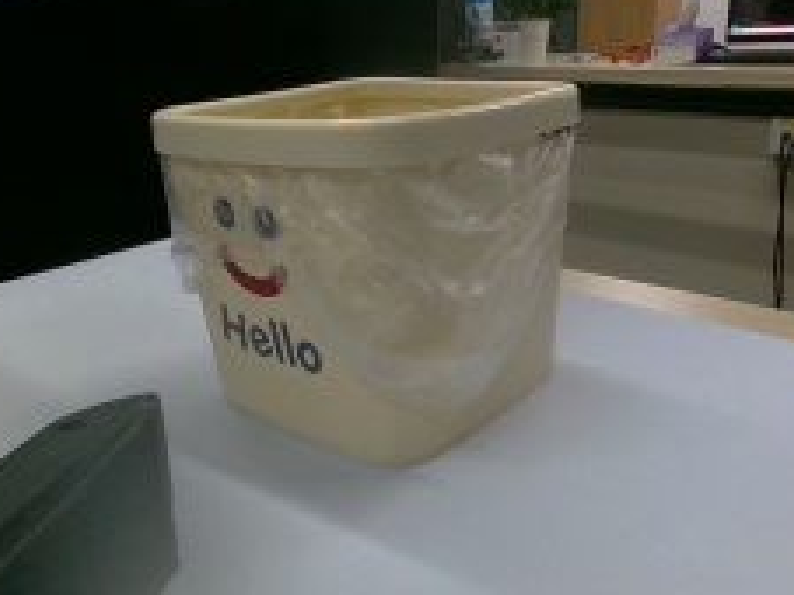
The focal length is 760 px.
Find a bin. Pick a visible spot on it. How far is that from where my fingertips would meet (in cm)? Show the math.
Where the fingertips would meet: at (524, 414), depth ≈ 11.2 cm
Bin: at (372, 302), depth ≈ 30.0 cm
Forward = object depth − fingertip depth = 30.0 − 11.2 = 18.8 cm
Right of the fingertips ≈ -4.5 cm
Down from the fingertips ≈ -3.3 cm
Straight-line distance = √(forward² + right² + down²) = √(18.8² + (-4.5)² + (-3.3)²) = 19.6 cm
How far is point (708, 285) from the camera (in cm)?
162.2
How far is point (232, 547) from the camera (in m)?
0.286
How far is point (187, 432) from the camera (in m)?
0.368
